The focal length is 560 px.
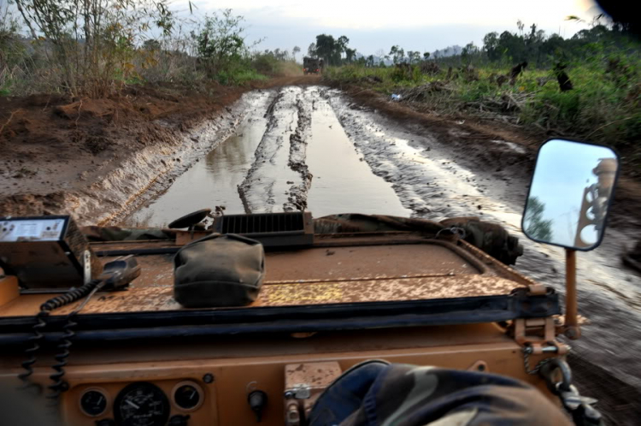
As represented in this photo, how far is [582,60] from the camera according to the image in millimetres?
11898

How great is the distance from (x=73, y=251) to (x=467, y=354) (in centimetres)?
130

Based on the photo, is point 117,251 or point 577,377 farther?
point 577,377

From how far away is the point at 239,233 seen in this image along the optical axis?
8.32ft

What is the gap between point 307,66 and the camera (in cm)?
5331

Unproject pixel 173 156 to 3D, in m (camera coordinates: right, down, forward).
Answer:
(-3.04, -1.15, 11.56)

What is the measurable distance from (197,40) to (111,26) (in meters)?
17.2

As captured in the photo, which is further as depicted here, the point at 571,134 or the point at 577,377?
the point at 571,134

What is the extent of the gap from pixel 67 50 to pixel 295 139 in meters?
5.47

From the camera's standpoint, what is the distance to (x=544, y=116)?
11336 mm

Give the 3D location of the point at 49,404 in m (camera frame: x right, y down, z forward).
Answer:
(-0.78, 0.55, 1.61)

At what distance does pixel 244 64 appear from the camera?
3662cm

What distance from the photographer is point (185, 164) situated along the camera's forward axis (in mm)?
11125

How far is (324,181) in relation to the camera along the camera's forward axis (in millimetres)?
9203

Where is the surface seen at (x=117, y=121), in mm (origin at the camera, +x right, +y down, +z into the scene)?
(-4404, -1993, 12172)

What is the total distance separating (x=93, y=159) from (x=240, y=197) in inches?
131

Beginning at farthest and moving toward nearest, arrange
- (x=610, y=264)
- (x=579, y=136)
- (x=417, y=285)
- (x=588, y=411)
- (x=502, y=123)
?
(x=502, y=123) > (x=579, y=136) > (x=610, y=264) > (x=417, y=285) > (x=588, y=411)

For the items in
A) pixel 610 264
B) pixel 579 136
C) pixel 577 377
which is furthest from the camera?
pixel 579 136

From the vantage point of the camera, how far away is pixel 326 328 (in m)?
1.72

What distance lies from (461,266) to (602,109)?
8.53m

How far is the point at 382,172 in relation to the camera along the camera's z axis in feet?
33.0

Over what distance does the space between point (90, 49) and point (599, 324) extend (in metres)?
12.3
